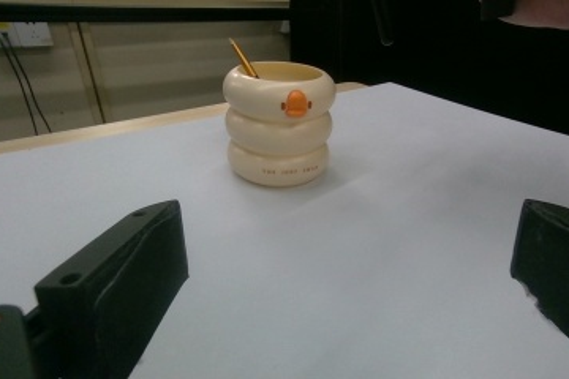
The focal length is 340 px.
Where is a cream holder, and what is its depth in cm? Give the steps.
Position in the image: (277, 117)
Edge pixels: (226, 123), (331, 123)
Apparent size = 331 − 226 = 105 px
Actual size ≈ 9.5 cm
Distance = focal length × actual size ÷ apparent size = 340 × 9.5 ÷ 105 = 30.8 cm
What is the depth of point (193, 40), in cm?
149.3
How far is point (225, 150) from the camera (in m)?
0.38
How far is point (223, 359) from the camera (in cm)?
17.7
